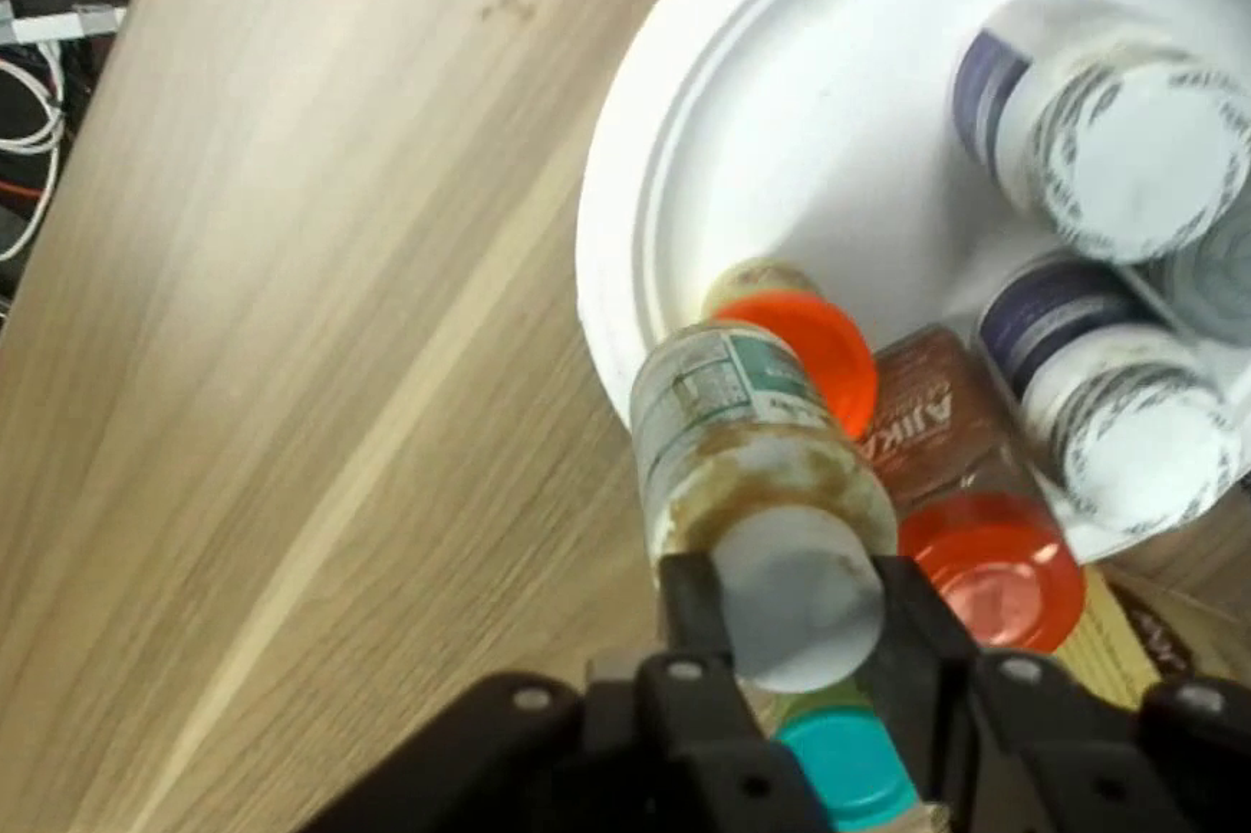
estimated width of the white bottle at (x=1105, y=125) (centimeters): 4
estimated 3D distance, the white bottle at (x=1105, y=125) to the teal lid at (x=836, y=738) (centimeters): 20
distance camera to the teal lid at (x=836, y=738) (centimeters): 34
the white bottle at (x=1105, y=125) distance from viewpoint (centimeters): 21
